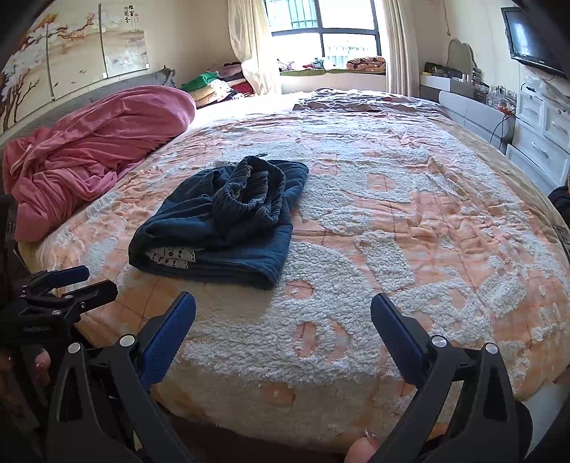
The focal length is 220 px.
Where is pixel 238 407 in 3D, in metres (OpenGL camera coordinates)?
(-0.032, -0.125, -0.119)

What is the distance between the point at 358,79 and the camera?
2.15 metres

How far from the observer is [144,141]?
0.71m

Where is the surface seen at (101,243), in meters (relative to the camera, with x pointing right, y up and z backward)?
(-0.313, -0.015, -0.281)

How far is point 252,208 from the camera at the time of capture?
21.1cm

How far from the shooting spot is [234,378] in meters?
0.13

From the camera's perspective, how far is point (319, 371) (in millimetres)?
127

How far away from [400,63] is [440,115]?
1.95 meters

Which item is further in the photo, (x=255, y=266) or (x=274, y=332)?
(x=255, y=266)

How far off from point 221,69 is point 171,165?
2.42 meters

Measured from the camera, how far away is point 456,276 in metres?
0.16

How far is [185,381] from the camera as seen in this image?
13.4 cm

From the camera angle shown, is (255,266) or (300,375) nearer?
(300,375)

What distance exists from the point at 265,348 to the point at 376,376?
83 mm

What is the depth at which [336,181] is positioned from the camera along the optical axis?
12.70 inches

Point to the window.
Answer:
(298,16)

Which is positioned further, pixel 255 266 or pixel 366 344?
pixel 255 266

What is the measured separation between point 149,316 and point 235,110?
4.178 ft
